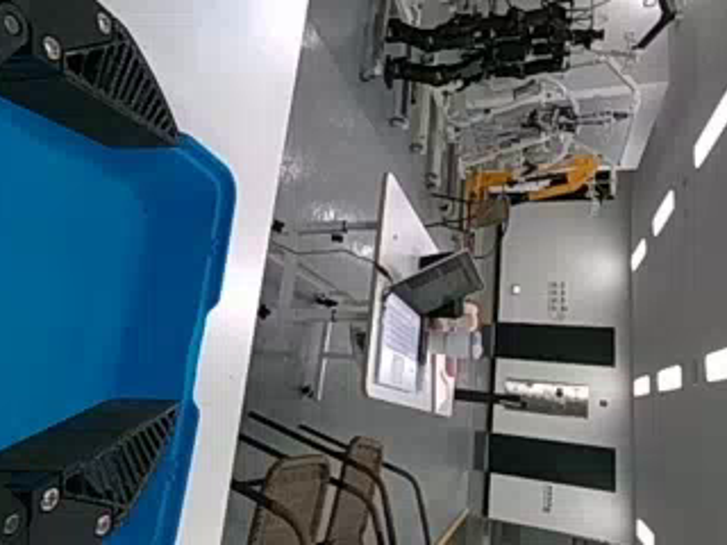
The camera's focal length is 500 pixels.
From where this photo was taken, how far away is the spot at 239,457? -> 192.4 centimeters.
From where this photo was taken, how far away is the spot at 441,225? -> 493.3 centimeters.
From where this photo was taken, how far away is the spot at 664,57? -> 601.6 centimeters.
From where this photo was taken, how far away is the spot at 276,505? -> 118.1 centimeters.
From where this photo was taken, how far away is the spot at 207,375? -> 53.0 centimeters.
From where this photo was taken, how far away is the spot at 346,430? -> 293.0 centimeters.
